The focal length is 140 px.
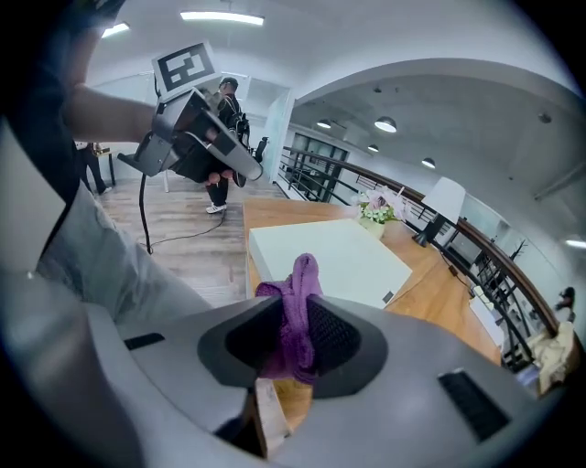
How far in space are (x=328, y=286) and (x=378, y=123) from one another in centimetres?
381.9

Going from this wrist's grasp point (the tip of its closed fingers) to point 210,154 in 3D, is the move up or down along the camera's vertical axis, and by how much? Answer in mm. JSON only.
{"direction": "up", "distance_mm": 149}

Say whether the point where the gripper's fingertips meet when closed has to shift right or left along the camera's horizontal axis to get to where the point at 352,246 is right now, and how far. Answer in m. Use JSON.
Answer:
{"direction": "right", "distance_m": 0.143}

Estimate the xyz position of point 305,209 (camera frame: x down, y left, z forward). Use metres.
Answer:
(-0.082, -0.042, 0.579)

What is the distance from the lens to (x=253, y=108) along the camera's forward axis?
134.43 inches

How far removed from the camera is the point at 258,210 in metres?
0.477

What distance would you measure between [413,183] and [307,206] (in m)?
5.856

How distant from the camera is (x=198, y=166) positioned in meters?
0.156

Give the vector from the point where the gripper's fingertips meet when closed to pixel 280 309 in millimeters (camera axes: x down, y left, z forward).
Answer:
(10, 4, -7)

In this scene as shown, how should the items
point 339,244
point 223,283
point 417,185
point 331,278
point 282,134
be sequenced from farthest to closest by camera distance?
1. point 417,185
2. point 282,134
3. point 223,283
4. point 339,244
5. point 331,278

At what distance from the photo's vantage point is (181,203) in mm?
1737

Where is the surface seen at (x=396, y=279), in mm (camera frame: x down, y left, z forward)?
(107, -216, 247)

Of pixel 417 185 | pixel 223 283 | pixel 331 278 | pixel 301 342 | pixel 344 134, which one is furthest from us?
pixel 344 134

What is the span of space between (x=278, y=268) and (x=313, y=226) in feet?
0.555

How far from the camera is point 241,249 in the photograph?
4.394ft

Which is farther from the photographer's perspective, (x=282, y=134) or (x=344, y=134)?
(x=344, y=134)

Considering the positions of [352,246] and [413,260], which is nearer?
[352,246]

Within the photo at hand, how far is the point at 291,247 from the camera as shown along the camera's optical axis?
25.5cm

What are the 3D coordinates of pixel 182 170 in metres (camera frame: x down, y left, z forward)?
(-0.081, 0.155, 0.151)

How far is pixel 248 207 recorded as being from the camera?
1.588 ft

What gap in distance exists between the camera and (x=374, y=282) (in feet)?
0.742

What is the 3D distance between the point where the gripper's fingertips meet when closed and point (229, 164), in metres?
0.158

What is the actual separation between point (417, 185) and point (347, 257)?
602.6 centimetres

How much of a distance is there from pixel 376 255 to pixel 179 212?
218.0 centimetres

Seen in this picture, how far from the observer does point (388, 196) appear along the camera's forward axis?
39.1 cm

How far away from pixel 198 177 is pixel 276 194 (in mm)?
2919

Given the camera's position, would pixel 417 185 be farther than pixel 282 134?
Yes
